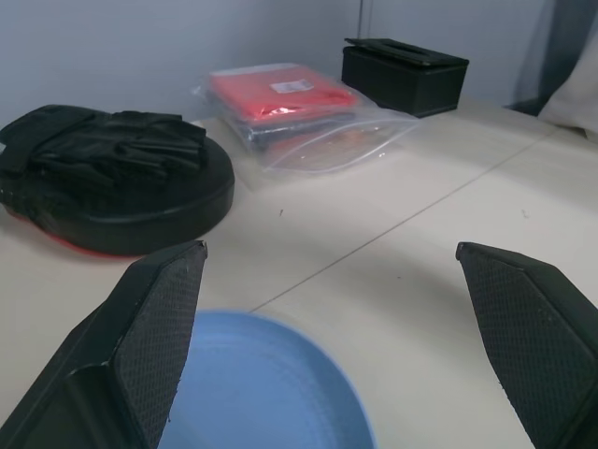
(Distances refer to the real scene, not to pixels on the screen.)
How far is the point at column 534, row 297 from the point at column 344, row 264?
=> 25.9 cm
Need the closer of the point at column 107, row 258 and the point at column 332, row 311 to the camera.
=> the point at column 332, row 311
From this vantage point, how far off is the point at column 67, row 143?
=> 35.4 cm
Between the point at column 317, row 81 and the point at column 344, row 264, what's closest to the camera?
=> the point at column 344, row 264
How far are the point at column 317, row 81 and the point at column 67, row 143 from each other?
=> 35.8 cm
I'd like the distance from the camera to the point at column 534, row 297.
=> 7.0 cm
Estimate the distance between the camera and the point at column 318, row 313.
=> 27.8 cm
How far is the point at column 107, row 258 to the point at column 318, row 313?
=> 20.4 cm
